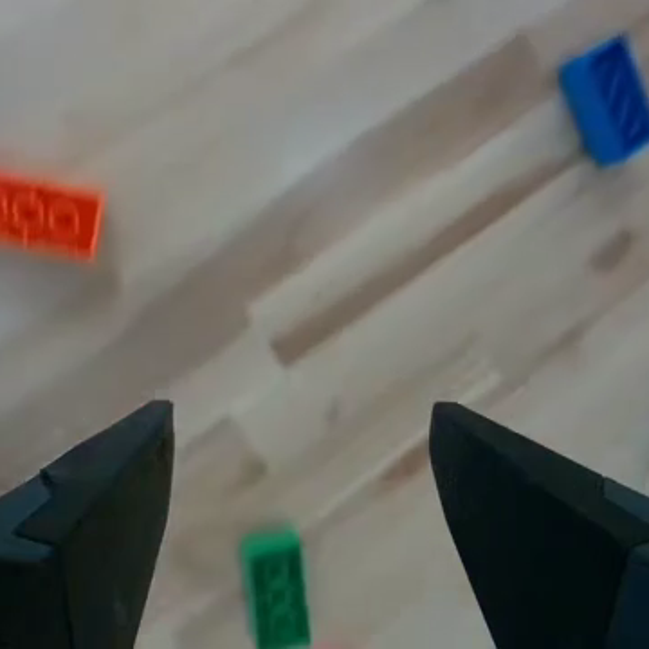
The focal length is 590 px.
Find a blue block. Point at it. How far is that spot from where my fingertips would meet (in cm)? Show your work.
Where the fingertips would meet: pixel (314, 431), depth ≈ 11.0 cm
Blue block: pixel (603, 83), depth ≈ 33.5 cm
Ahead = object depth - fingertip depth = 33.5 - 11.0 = 22.5 cm
Right of the fingertips ≈ 18.9 cm
Down from the fingertips ≈ -16.1 cm
Straight-line distance = √(ahead² + right² + down²) = √(22.5² + 18.9² + (-16.1)²) = 33.5 cm
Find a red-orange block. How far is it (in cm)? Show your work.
Position in the image: (26, 213)
Edges: (20, 246), (33, 180)
Size in the image = √((33 - 20)² + (246 - 180)²) = 67 px
Real size ≈ 3.1 cm
Distance from the camera = focal length × real size / size in the image = 590 × 3.1 / 67 = 27.3 cm
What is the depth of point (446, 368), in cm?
35.3
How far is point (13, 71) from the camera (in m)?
0.273
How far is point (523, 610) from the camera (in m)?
0.078
